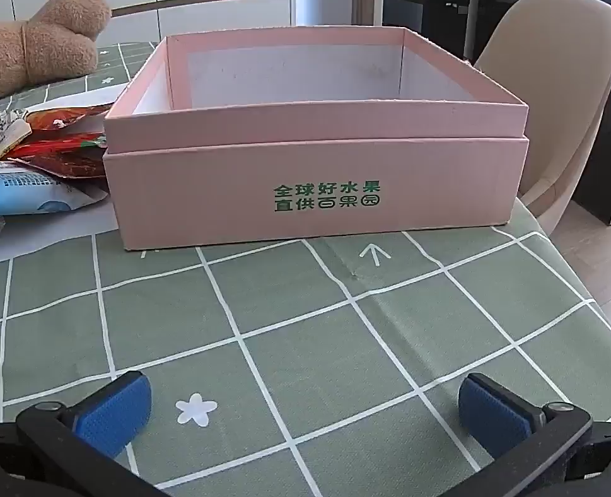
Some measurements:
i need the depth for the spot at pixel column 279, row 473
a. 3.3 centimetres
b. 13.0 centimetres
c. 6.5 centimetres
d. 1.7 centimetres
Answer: b. 13.0 centimetres
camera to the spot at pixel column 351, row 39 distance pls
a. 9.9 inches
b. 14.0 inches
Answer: b. 14.0 inches
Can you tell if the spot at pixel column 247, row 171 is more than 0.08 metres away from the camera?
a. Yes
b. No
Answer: a. Yes
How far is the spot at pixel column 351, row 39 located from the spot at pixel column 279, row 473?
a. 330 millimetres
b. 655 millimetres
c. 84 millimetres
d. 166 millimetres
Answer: a. 330 millimetres
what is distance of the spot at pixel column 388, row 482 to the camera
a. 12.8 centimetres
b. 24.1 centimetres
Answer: a. 12.8 centimetres
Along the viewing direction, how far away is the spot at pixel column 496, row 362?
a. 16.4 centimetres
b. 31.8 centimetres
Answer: a. 16.4 centimetres
